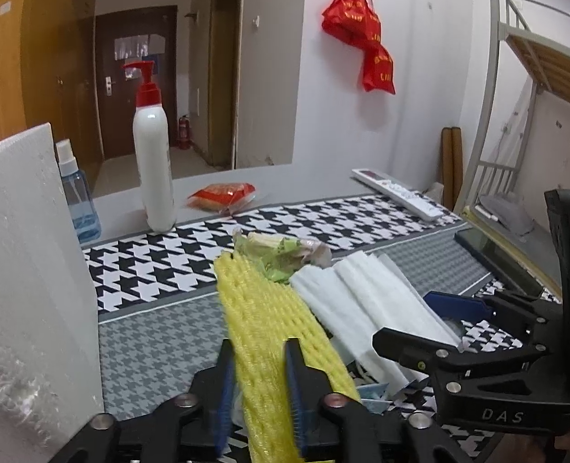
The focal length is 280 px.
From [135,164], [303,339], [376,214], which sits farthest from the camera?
[135,164]

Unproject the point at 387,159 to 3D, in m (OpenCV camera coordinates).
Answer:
(0.679, -0.492, 1.736)

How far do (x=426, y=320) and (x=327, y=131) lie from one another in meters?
1.396

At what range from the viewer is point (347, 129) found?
4.849ft

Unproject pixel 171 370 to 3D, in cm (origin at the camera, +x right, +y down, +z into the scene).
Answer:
(-7.7, 9.3, 16.2)

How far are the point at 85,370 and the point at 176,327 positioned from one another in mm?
83

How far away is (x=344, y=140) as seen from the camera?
1505 mm

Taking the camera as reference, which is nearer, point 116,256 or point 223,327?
point 223,327

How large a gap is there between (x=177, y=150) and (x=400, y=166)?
2.677m

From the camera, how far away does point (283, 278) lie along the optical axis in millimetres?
243

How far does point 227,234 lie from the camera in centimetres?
31.4

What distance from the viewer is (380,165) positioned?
173.3 centimetres

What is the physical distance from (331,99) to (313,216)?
119.8cm

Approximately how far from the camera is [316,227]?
1.132ft

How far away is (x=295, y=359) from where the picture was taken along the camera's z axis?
3.90 inches

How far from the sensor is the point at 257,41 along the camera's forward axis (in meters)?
1.445

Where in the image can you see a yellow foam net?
[273, 345]

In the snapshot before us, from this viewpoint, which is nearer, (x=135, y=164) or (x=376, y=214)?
(x=376, y=214)
